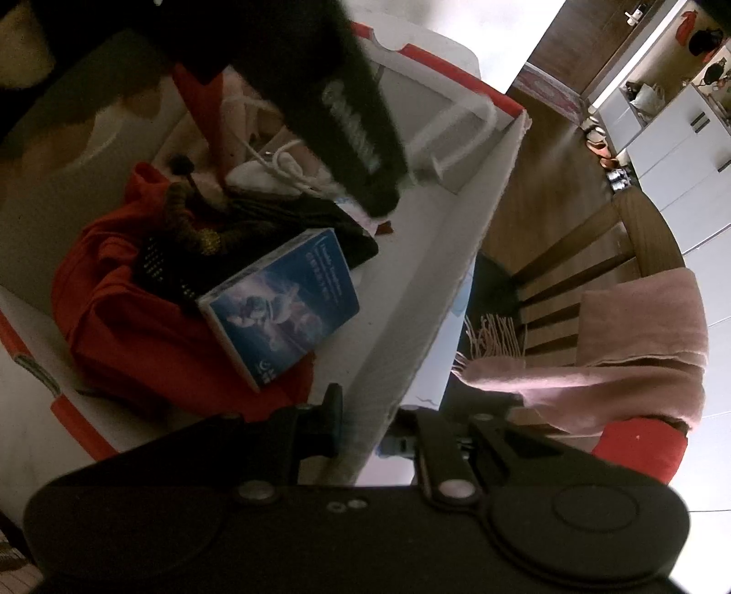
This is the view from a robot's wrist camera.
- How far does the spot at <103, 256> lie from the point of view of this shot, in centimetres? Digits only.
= 13
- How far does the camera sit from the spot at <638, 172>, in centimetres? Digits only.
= 155
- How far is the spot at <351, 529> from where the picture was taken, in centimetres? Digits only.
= 5
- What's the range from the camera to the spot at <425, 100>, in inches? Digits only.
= 8
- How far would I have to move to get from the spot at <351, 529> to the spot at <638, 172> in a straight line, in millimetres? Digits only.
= 2545
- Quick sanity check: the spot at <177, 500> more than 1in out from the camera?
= yes
